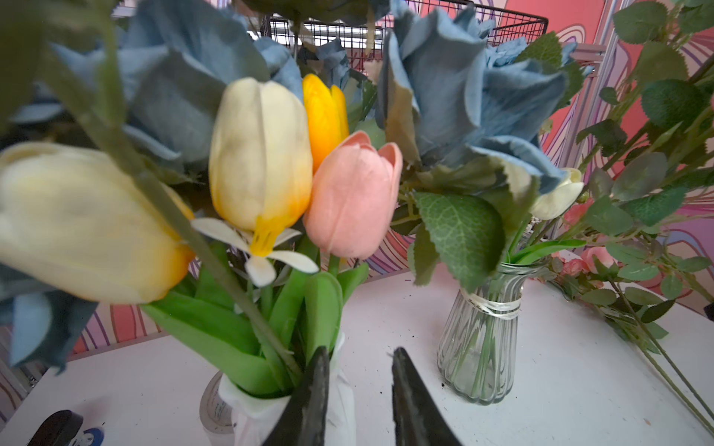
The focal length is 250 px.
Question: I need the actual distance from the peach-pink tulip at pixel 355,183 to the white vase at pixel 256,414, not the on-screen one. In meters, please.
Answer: 0.110 m

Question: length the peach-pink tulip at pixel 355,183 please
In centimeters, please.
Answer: 4.3 cm

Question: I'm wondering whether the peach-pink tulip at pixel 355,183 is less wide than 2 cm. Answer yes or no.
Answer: no

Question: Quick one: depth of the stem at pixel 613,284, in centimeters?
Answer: 46.2 cm

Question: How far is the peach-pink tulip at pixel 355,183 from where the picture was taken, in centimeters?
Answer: 8.3 cm

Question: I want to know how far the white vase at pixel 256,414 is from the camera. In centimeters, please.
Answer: 11.5 cm

